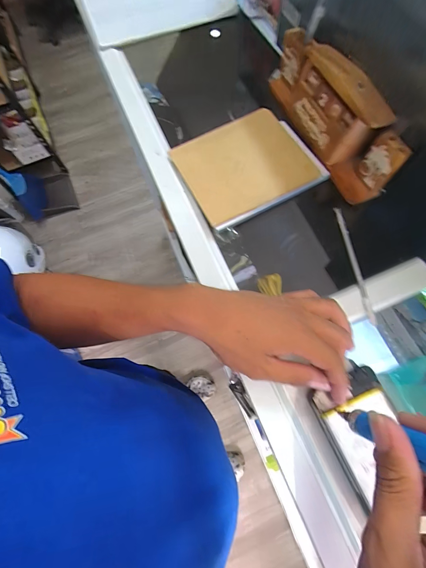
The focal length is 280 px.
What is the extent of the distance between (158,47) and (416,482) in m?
0.83

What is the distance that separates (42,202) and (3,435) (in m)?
1.65

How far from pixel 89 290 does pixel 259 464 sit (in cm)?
117.5

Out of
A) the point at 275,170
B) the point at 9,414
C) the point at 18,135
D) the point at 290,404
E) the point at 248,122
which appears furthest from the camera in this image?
the point at 18,135

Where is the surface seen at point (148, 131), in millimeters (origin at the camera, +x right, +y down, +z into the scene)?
(-94, -222, 400)

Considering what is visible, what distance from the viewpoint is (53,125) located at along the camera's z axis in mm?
1721

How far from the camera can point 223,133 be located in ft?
1.21

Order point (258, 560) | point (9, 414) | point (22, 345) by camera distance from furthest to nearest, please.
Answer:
point (258, 560) → point (22, 345) → point (9, 414)

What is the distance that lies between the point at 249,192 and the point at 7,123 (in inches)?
64.74

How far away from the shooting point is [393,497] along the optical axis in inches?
5.77

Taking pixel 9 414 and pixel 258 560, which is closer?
pixel 9 414

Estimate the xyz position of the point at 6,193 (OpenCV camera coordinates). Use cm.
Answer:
(-101.7, -44.5, 135.2)

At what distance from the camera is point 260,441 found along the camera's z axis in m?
0.91

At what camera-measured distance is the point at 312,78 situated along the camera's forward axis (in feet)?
1.09

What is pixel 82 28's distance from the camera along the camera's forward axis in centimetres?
147.7

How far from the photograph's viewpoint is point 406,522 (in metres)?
0.14

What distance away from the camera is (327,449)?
0.27 m

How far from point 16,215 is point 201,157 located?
149.0 cm

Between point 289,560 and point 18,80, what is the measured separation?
8.282ft

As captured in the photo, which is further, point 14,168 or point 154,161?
point 14,168

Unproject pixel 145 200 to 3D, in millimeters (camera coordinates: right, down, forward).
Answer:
(-400, -500, 1640)

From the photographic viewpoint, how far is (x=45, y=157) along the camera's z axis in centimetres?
144.6
